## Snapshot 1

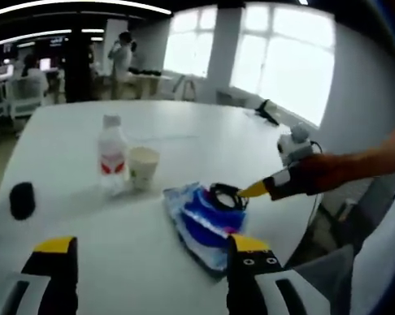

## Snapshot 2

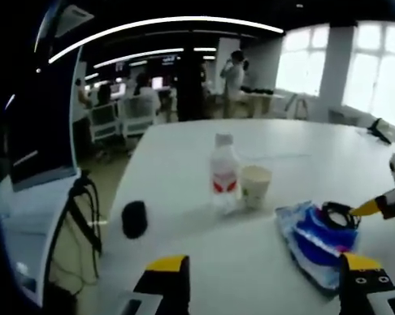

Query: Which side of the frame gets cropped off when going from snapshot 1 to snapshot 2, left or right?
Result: right
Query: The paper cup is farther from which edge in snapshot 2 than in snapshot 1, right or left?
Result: left
